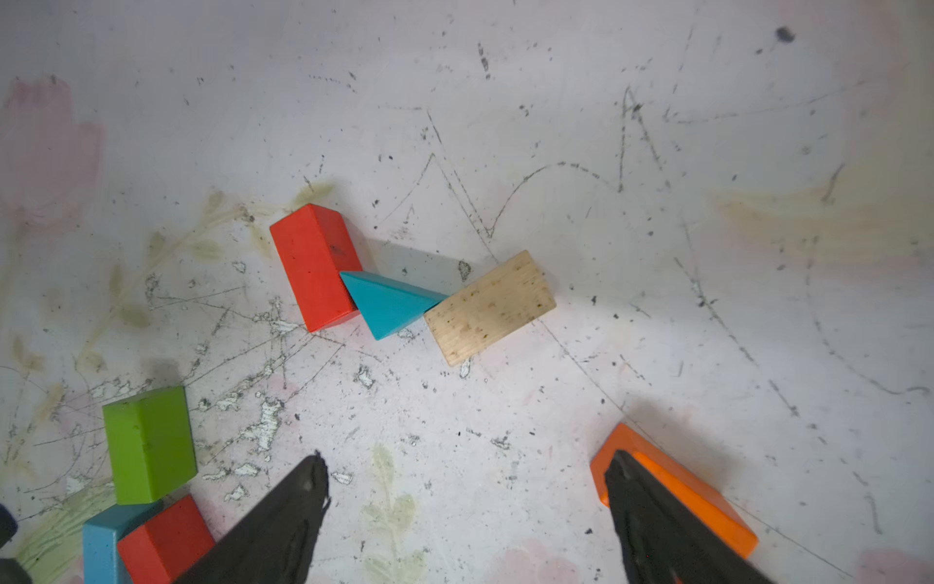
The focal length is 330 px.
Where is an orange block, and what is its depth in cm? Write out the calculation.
Position in the image: (316, 250)
Edge pixels: (300, 208), (343, 321)
Apparent size = sqrt((343 - 300)^2 + (321 - 208)^2) = 121 px
Physical size: about 6.1 cm
Depth = focal length * physical size / apparent size = 330 * 6.1 / 121 = 16.6 cm
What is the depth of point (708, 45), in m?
0.163
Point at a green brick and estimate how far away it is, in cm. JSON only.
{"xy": [147, 427], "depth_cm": 20.9}
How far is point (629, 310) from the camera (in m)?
0.174
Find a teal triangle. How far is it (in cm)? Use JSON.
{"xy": [390, 302], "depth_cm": 16.8}
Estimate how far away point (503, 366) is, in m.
0.188
